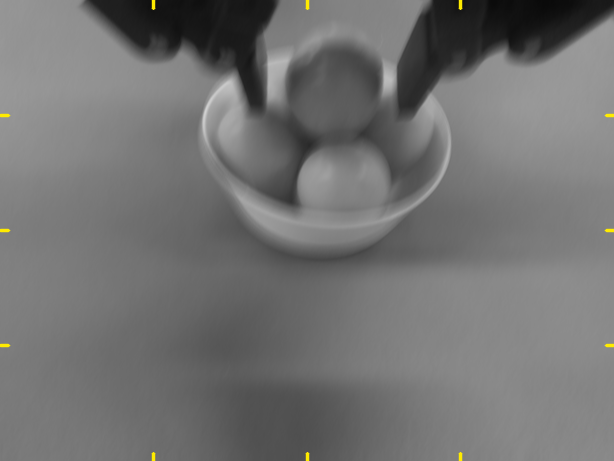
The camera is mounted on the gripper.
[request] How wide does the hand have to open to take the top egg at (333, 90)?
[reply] Best guess: 42 millimeters.
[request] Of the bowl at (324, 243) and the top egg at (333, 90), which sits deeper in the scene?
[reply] I'd go with the bowl.
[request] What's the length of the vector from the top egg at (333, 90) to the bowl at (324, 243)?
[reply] 66 millimeters
